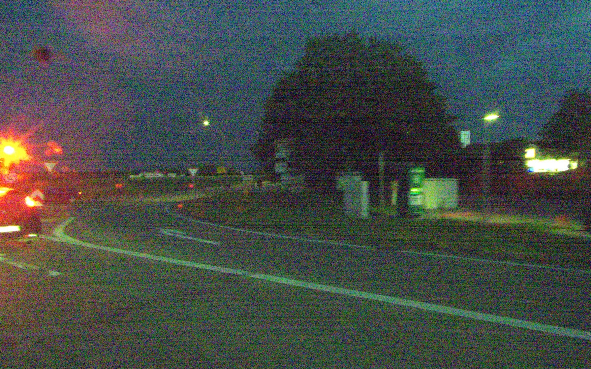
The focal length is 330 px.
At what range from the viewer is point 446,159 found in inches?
1381

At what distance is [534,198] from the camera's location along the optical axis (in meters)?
26.7

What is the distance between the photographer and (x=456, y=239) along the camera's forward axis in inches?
352

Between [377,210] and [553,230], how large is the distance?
7.80 meters

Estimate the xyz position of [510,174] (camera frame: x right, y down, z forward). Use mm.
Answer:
(19299, -854, 29791)

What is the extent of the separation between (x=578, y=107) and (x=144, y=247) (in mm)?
42237

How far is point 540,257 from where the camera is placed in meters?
7.12

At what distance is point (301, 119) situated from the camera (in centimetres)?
2582

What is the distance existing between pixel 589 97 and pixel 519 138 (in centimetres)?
1055

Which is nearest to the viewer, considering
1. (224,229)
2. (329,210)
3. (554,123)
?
(224,229)

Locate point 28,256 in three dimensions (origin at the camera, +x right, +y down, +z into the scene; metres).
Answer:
(-5.86, 1.51, 7.20)

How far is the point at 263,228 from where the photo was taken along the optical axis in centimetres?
1160

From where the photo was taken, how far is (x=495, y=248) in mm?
7920

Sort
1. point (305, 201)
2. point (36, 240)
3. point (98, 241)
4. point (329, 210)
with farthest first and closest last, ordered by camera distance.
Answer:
point (305, 201) > point (329, 210) > point (98, 241) > point (36, 240)

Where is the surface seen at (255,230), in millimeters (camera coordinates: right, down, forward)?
(-1417, 1572, 11832)

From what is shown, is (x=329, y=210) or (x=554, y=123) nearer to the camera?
(x=329, y=210)

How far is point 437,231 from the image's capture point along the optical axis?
10523 mm

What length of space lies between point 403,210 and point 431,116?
34.5 feet

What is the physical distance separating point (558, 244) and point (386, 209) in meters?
9.85

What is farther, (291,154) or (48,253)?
(291,154)

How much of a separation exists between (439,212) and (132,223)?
1496 centimetres

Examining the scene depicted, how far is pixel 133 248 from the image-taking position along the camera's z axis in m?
8.15

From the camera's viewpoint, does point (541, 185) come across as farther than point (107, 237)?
Yes
